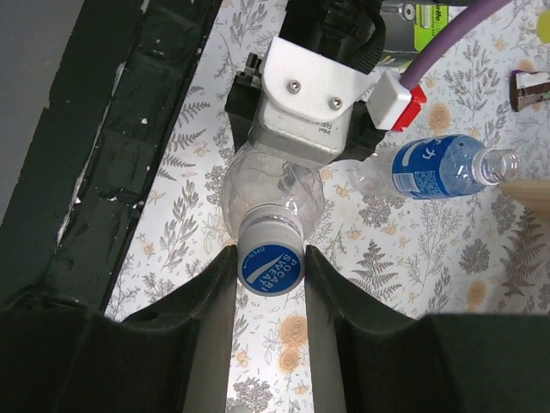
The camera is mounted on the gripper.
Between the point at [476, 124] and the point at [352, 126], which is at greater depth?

the point at [476, 124]

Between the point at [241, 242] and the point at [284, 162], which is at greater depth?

the point at [284, 162]

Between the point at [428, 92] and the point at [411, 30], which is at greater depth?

the point at [428, 92]

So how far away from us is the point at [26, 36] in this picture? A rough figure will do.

around 336 mm

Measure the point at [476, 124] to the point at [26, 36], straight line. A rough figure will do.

around 586 mm

